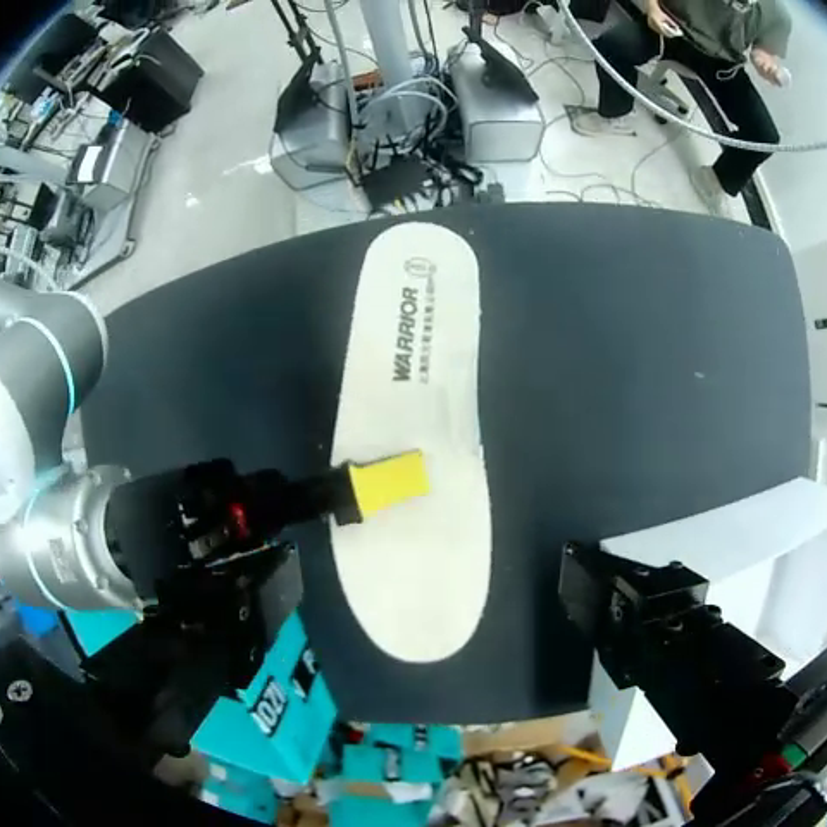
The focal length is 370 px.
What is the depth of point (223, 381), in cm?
38.0
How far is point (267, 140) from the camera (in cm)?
102.5
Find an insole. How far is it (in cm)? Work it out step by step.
Position in the image: (412, 564)
Opposite edges: (335, 441), (479, 441)
Apparent size = 479 - 335 = 144 px
Actual size: about 7.2 cm
Depth = focal length * actual size / apparent size = 370 * 7.2 / 144 = 18.5 cm
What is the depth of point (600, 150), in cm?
98.8
